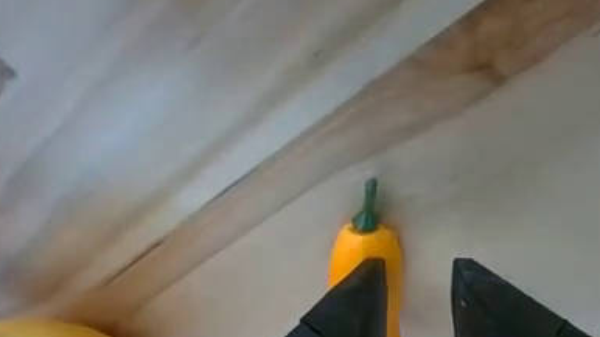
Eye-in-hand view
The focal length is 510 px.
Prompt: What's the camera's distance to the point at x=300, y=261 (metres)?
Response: 0.135 metres

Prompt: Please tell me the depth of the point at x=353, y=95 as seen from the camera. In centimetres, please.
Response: 10.2 centimetres

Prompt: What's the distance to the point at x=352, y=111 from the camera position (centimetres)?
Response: 10.4 centimetres

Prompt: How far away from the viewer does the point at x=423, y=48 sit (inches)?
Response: 3.7 inches

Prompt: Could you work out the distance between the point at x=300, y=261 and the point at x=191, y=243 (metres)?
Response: 0.029 metres

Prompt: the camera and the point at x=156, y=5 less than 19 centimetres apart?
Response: Yes

